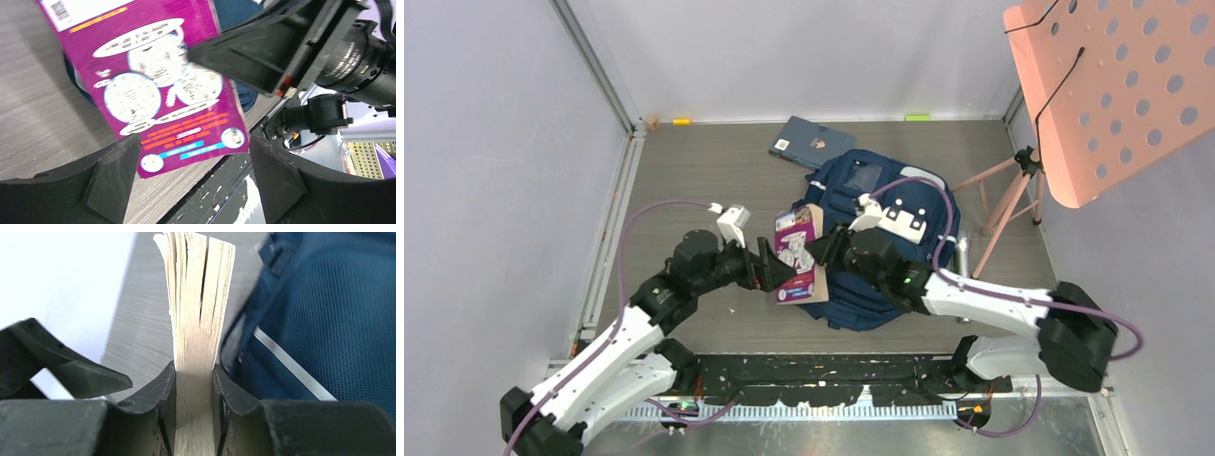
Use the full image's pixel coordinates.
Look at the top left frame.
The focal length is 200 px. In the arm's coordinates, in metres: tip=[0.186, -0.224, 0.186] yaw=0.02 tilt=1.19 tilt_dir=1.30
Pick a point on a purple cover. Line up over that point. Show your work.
Purple cover: at (164, 84)
Spot straight below the gripper: (154, 142)
Error right in the image ≈ -0.009 m (as if seen from straight overhead; perspective puts the point's pixel right of the landing spot)
Error up in the image ≈ 0.050 m
Image right, in the arm's axes = (cos(yaw), sin(yaw)) = (cos(0.02), sin(0.02)) = (1.000, 0.020)
Image up, in the arm's axes = (-sin(yaw), cos(yaw)) = (-0.020, 1.000)
Move = error right × image right + error up × image up = -0.009 × (1.000, 0.020) + 0.050 × (-0.020, 1.000) = (-0.010, 0.050) m
New position = tip + move = (0.186, -0.224) + (-0.010, 0.050) = (0.176, -0.174) m
Length of the move = √((-0.010)² + 0.050²) = 0.051 m
Lined up already (within 0.02 m)? 0.051 ≥ 0.02, so no
